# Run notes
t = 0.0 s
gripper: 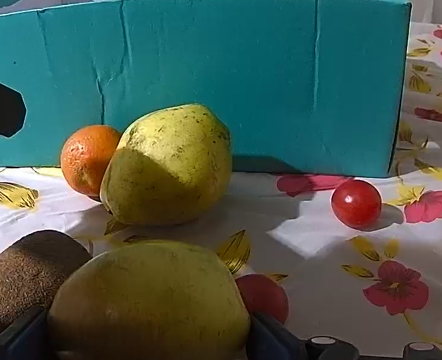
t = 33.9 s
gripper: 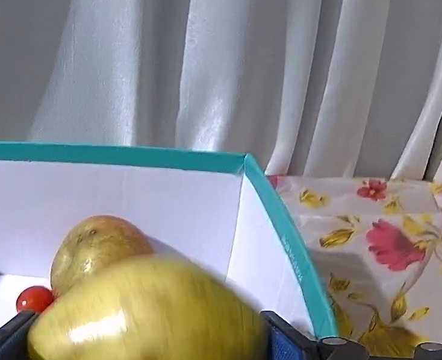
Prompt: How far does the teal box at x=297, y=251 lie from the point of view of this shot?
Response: approx. 19.7 cm

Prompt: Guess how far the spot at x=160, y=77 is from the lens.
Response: approx. 44.2 cm

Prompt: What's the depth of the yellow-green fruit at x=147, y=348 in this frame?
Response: approx. 9.8 cm

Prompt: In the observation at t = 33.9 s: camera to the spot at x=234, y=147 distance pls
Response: approx. 49.0 cm

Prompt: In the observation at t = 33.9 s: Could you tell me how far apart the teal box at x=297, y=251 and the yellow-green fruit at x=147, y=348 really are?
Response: approx. 11.2 cm

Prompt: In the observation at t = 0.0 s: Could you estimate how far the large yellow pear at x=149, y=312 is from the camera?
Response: approx. 10.8 cm

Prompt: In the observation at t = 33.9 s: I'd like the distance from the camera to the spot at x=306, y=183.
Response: approx. 52.0 cm

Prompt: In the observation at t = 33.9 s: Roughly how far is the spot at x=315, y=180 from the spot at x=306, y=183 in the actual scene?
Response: approx. 1.9 cm

